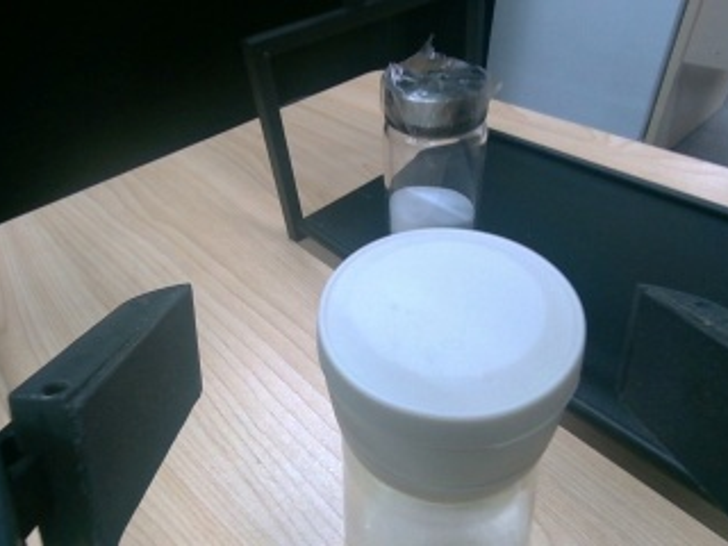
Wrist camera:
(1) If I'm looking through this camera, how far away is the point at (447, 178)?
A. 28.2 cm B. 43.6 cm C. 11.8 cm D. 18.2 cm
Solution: A
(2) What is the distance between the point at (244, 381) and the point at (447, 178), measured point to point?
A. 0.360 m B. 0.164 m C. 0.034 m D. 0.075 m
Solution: B
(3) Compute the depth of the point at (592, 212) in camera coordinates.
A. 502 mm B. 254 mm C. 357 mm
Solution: C
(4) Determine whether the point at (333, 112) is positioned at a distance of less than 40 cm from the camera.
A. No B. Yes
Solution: A
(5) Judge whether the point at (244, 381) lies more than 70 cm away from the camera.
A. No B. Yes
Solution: A
